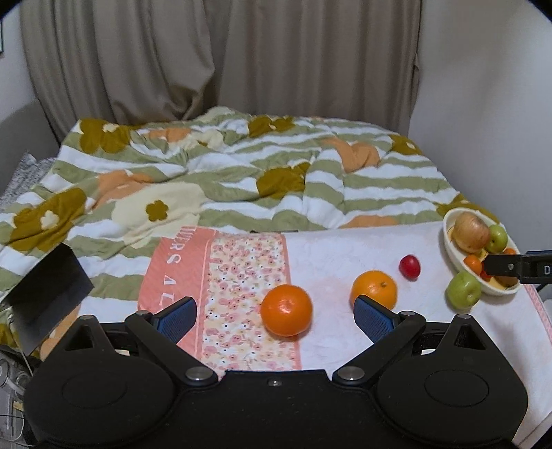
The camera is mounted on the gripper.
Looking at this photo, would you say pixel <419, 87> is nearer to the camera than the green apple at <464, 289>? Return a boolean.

false

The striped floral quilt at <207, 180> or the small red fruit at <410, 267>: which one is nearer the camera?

The small red fruit is closest.

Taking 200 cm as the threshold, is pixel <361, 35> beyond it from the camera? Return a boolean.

false

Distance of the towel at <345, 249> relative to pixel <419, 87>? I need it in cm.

The distance is about 130.3 cm.

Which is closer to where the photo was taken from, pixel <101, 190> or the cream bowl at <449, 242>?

Looks like the cream bowl at <449, 242>.

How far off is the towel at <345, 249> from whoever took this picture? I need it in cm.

The depth is 37.6 cm.

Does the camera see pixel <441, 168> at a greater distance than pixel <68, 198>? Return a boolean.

true

